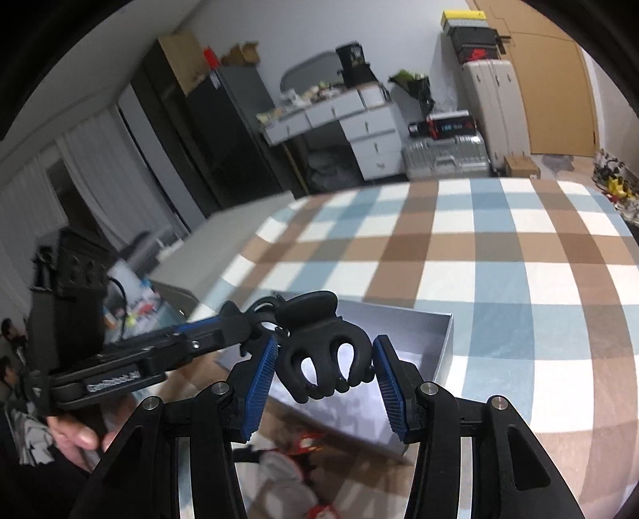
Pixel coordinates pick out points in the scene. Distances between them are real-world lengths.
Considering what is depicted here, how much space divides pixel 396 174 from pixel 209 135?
1611 millimetres

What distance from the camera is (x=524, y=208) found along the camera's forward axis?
0.28 metres

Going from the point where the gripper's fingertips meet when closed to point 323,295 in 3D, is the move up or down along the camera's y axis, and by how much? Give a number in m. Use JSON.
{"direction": "up", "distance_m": 0.028}

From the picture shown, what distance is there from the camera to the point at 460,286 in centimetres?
23.6

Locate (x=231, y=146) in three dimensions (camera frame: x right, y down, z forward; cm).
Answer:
(-79.6, -109.2, 175.4)

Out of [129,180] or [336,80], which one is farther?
[129,180]

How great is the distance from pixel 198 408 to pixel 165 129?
2962 mm

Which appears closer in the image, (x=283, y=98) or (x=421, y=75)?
(x=421, y=75)

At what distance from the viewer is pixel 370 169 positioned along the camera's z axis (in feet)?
5.05

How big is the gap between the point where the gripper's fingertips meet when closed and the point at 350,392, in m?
0.10

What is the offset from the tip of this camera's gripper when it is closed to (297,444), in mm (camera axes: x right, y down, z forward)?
(-23, 93, 28)

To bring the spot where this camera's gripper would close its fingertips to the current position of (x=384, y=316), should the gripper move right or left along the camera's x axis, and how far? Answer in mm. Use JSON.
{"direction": "right", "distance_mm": 44}

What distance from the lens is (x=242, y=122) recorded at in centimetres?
154.8

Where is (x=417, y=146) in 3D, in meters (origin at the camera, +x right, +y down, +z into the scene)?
(0.474, -0.676, 1.092)

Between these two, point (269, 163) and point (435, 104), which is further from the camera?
point (269, 163)

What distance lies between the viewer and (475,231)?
0.944ft

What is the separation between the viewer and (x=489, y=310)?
198 millimetres

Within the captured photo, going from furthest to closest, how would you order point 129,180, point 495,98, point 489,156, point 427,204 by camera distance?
point 129,180 → point 489,156 → point 495,98 → point 427,204

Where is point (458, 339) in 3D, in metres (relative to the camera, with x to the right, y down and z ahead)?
(0.119, 0.057, 0.193)

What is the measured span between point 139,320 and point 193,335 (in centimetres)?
90.7

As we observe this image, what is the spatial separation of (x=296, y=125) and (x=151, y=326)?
150.9 centimetres

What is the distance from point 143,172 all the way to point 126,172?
0.858 feet

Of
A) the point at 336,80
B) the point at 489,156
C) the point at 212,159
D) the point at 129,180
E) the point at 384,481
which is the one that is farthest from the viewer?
the point at 129,180

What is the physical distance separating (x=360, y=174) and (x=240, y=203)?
122.7 cm

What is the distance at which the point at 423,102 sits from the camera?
4.199ft

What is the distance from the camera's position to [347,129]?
4.536ft

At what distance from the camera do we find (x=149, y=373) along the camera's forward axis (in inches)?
3.53
